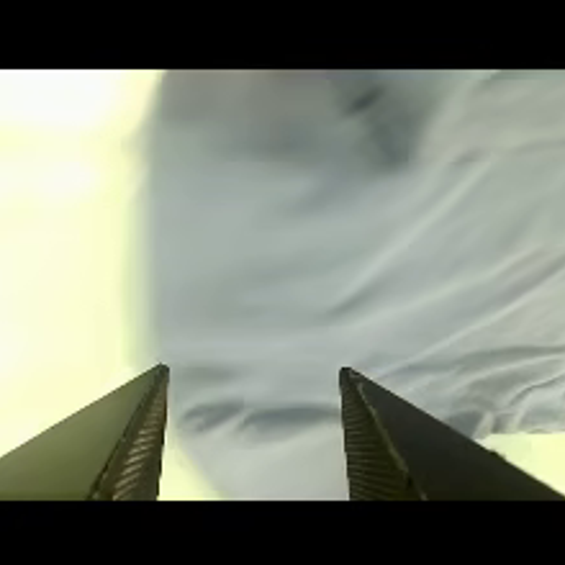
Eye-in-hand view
Give me the depth of the spot at pixel [242, 93].
Answer:
18.6 cm
depth of the spot at pixel [124, 91]
Answer:
17.1 cm
Out of the spot at pixel [173, 301] and the spot at pixel [57, 150], which one is the farther away?
Answer:
the spot at pixel [173, 301]
How far is the spot at pixel [242, 93] to the spot at pixel [209, 124]?
Answer:
1.4 cm
